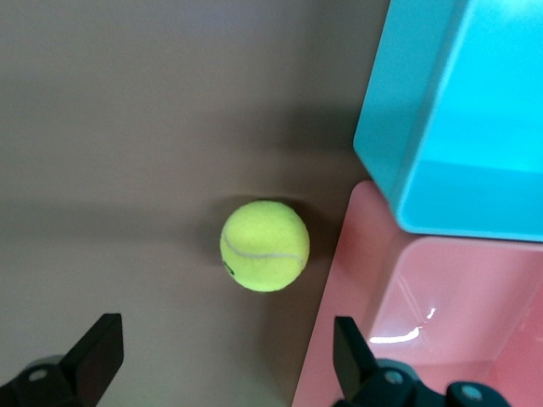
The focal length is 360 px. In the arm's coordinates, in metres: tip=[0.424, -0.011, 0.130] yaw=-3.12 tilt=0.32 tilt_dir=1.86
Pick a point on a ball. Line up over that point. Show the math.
Ball: at (264, 246)
Where the gripper would land: (224, 198)
Offset right in the picture ~ 0.025 m
Offset up in the picture ~ -0.013 m
Picture right, in the arm's axes = (cos(yaw), sin(yaw)) = (cos(-3.12), sin(-3.12)) = (-1.000, -0.022)
Picture up, in the arm's axes = (-sin(yaw), cos(yaw)) = (0.022, -1.000)
Move = offset right * picture right + offset up * picture up = 0.025 * (-1.000, -0.022) + (-0.013) * (0.022, -1.000) = (-0.025, 0.012) m
Target = tip + move = (0.424, -0.011) + (-0.025, 0.012) = (0.399, 0.001) m
Distance to move = sqrt((-0.025)**2 + 0.012**2) = 0.028 m
Lined up to begin with (within 0.02 m)? 0.028 >= 0.02, so no
